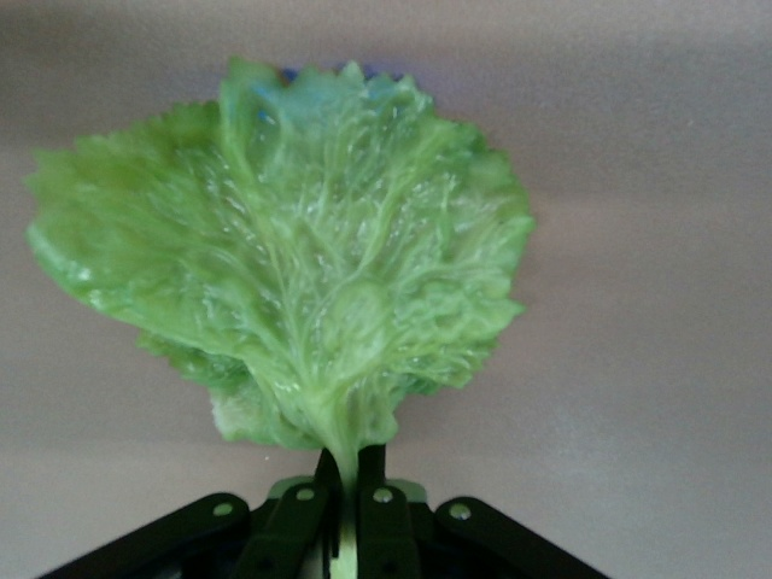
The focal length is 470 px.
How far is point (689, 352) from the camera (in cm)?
14.3
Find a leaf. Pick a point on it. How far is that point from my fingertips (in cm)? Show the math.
Where the fingertips would meet: pixel (358, 461), depth: about 16.4 cm
Leaf: pixel (300, 264), depth: about 10.3 cm
Ahead = object depth - fingertip depth = 10.3 - 16.4 = -6.1 cm
Right of the fingertips: about -0.9 cm
Down from the fingertips: about -6.6 cm
Straight-line distance = sqrt(ahead^2 + right^2 + down^2) = sqrt((-6.1)^2 + (-0.9)^2 + (-6.6)^2) = 9.0 cm
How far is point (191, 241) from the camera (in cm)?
10.0
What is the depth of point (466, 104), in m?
0.105
